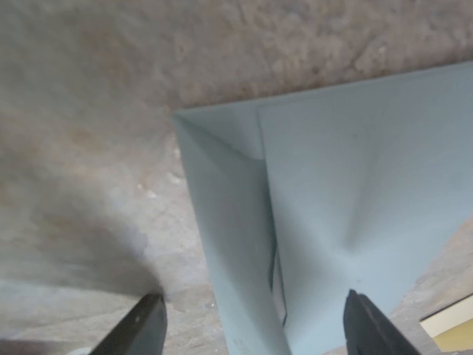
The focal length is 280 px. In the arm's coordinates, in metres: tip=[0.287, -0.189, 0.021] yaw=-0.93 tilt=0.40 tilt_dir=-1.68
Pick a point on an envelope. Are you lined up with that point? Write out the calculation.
Envelope: pixel (395, 186)
Spot straight below the gripper: (248, 277)
Error right in the image: about 0.048 m
Error up in the image: about 0.032 m
Image right, in the arm's axes = (cos(yaw), sin(yaw)) = (cos(-0.93), sin(-0.93)) = (0.598, -0.802)
Image up, in the arm's axes = (-sin(yaw), cos(yaw)) = (0.802, 0.598)
Move = error right * image right + error up * image up = 0.048 * (0.598, -0.802) + 0.032 * (0.802, 0.598) = (0.054, -0.019) m
New position = tip + move = (0.287, -0.189) + (0.054, -0.019) = (0.341, -0.208) m
Length of the move = sqrt(0.054^2 + (-0.019)^2) = 0.057 m
Lined up (within 0.02 m)? 0.057 >= 0.02, so no
